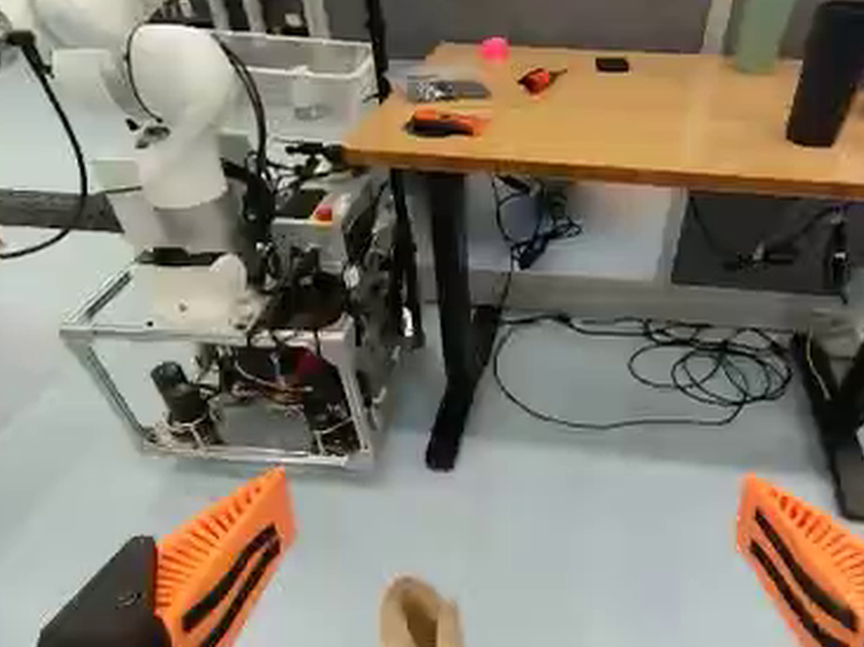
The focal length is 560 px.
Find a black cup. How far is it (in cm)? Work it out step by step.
Location: (846, 27)
Opposite edges: (803, 59), (860, 82)
Size in pixels = sqrt((860 - 803)^2 + (82 - 59)^2) = 61 px
True size: about 7.8 cm
Distance = focal length * true size / size in pixels = 560 * 7.8 / 61 = 71.6 cm
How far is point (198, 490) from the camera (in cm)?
118.5
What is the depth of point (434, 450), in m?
1.238
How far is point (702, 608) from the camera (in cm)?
100.2
